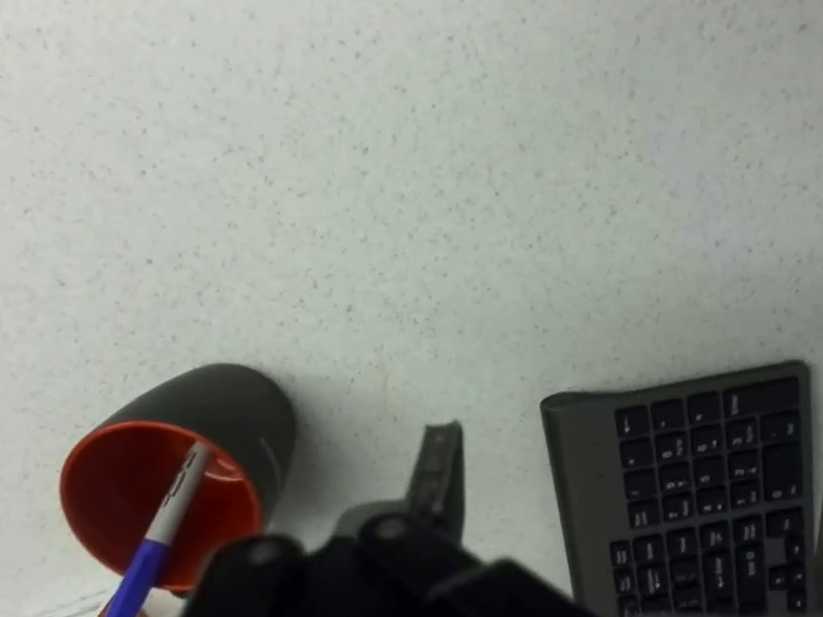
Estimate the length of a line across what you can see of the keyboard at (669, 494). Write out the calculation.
True size ≈ 13.7 cm
Endpoints: (558, 501), (811, 487)
Size in the image = √((811 − 558)² + (501 − 487)²) = 253 px
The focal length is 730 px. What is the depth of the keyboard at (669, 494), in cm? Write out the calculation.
Distance = focal length × true size ÷ size in the image = 730 × 13.7 ÷ 253 = 39.5 cm
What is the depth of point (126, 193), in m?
0.36
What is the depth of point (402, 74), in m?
0.33
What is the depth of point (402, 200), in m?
0.35
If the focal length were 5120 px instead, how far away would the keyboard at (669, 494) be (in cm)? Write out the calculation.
Distance = focal length × true size ÷ size in the image = 5120 × 13.7 ÷ 253 = 277.2 cm
